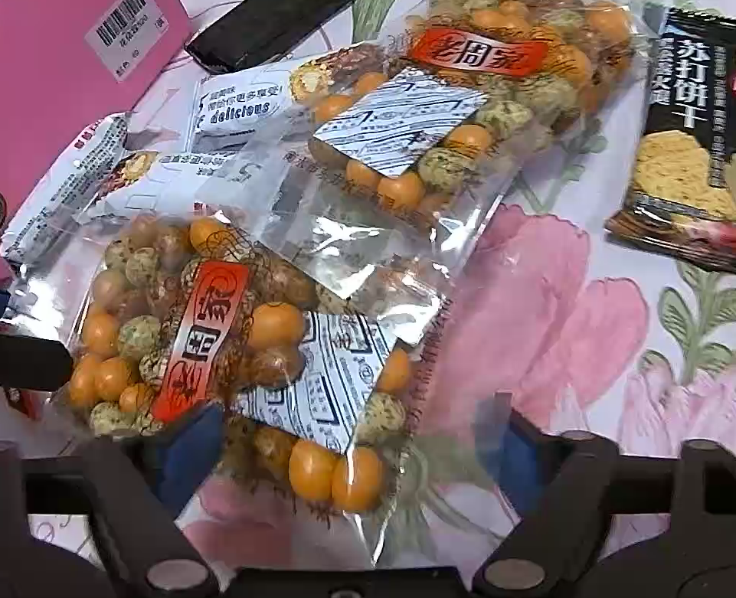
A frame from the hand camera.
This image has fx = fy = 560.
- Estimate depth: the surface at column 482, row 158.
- approximately 17.2 cm
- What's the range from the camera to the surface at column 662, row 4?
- approximately 22.4 cm
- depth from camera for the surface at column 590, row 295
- approximately 17.5 cm
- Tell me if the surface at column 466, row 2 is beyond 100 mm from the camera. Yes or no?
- yes
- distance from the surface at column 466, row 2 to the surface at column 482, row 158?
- approximately 10.0 cm
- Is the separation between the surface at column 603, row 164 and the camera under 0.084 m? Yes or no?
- no
